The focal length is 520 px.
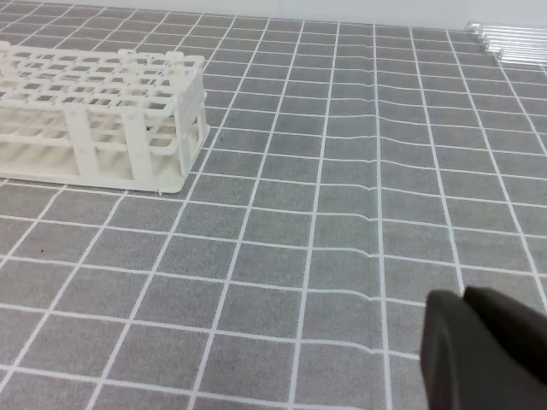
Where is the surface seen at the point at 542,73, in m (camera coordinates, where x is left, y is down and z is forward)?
(-0.308, -0.161, 0.579)

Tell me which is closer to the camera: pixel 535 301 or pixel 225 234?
pixel 535 301

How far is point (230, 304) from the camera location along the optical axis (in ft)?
0.983

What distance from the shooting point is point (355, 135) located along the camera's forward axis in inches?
18.20

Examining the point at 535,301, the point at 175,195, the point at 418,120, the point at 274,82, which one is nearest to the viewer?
the point at 535,301

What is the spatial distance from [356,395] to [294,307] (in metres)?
0.064

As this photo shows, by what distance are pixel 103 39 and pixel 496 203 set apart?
49.9cm

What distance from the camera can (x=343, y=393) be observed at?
0.255 metres

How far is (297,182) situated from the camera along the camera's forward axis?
15.81 inches

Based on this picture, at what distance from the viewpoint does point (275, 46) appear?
0.639 meters

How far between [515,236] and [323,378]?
181 millimetres

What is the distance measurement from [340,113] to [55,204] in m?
0.269

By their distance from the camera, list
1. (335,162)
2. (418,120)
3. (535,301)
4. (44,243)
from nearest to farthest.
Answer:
1. (535,301)
2. (44,243)
3. (335,162)
4. (418,120)

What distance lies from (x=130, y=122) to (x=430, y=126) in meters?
0.273

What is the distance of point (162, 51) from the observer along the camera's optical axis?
62.1 cm

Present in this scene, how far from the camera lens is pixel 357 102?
516mm

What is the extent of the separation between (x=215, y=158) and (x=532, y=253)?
0.794 ft

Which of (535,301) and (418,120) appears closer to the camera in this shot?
(535,301)

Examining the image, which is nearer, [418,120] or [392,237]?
[392,237]

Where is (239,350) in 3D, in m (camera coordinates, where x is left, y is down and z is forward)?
(0.013, 0.069, 0.274)

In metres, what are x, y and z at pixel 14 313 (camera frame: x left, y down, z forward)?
(0.140, 0.053, 0.294)

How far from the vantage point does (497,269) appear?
327 millimetres

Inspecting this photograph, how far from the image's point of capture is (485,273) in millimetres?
323
